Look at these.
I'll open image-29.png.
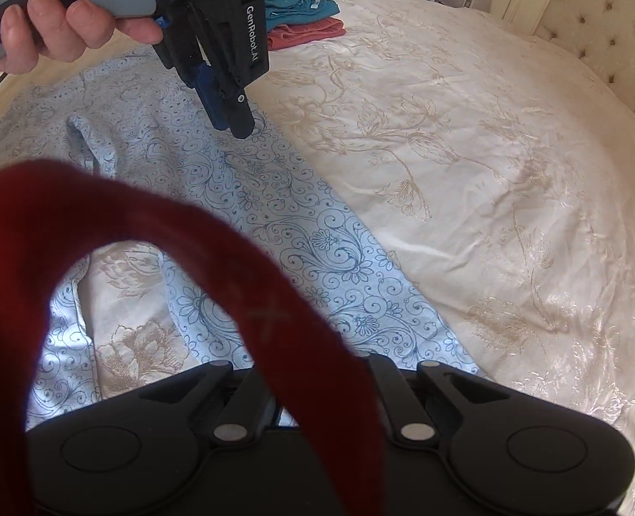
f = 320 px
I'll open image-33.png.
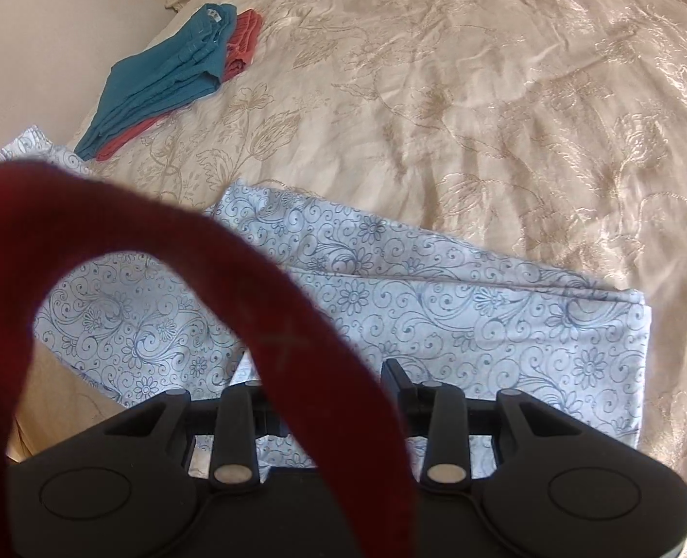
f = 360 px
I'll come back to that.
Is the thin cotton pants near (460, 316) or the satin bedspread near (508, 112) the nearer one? The thin cotton pants
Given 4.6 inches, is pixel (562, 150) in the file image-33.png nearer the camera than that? No
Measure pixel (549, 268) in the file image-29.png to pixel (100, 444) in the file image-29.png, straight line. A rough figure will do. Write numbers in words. Thirteen inches
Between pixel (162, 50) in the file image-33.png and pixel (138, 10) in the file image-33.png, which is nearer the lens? Pixel (162, 50) in the file image-33.png
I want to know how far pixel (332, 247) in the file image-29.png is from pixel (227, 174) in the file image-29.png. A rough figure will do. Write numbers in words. Four inches
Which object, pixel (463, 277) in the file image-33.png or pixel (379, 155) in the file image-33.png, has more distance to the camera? Pixel (379, 155) in the file image-33.png
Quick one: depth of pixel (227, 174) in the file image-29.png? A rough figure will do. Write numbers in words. Ten inches
